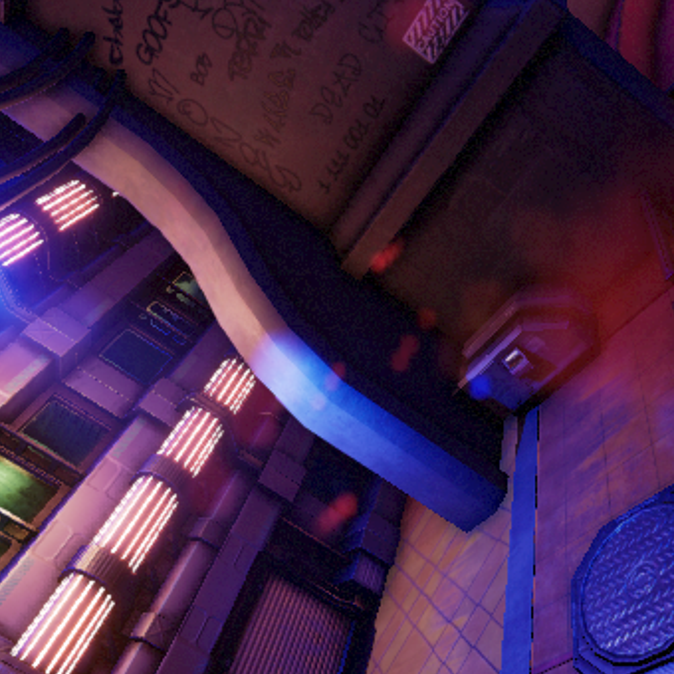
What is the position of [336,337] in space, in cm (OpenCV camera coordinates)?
(0, 4, 1021)

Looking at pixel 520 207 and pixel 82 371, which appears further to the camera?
pixel 82 371

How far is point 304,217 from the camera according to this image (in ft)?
39.8

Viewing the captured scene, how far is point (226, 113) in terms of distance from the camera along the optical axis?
37.7ft

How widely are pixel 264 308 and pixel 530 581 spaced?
524 cm

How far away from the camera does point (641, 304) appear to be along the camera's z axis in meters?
9.44

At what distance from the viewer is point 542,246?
1069cm

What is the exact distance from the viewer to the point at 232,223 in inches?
408

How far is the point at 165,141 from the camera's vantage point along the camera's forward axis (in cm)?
1087

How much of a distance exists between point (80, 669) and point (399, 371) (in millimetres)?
6186

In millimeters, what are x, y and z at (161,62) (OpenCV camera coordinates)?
(-2997, -4699, 11330)

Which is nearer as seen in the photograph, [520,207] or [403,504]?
[520,207]

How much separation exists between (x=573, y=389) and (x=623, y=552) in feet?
12.1

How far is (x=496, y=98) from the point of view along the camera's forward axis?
9.42 metres

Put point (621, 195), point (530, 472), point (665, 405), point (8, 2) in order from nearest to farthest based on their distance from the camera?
point (665, 405), point (530, 472), point (621, 195), point (8, 2)

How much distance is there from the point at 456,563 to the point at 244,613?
359 centimetres

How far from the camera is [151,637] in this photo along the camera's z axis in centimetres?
897

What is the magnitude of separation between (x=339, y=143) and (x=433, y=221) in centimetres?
211

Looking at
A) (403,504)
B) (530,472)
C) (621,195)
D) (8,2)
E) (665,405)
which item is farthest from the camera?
(403,504)

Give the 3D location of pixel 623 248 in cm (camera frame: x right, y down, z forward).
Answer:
(473, -143, 1032)

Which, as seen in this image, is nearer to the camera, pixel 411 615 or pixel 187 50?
pixel 411 615

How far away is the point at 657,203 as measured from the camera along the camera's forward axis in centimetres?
865

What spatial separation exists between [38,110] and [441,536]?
31.4 ft
